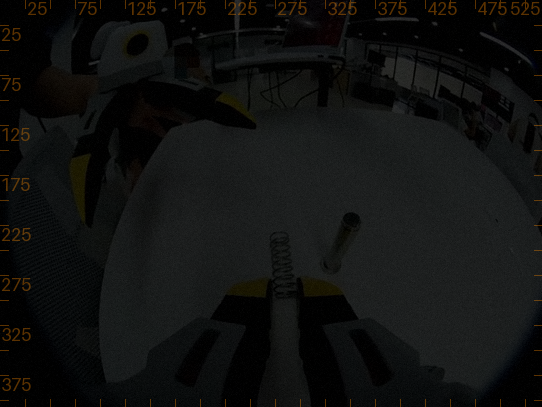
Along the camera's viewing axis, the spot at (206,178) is 21.0cm out.
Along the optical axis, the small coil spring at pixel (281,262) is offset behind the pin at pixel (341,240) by 3.2cm.
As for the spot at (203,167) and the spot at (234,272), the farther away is the spot at (203,167).
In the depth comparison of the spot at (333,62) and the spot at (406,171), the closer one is the spot at (406,171).
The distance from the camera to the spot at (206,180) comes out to 20.5cm.
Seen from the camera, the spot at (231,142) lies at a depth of 27.9cm.
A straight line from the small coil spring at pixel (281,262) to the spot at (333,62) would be 36.9cm long.
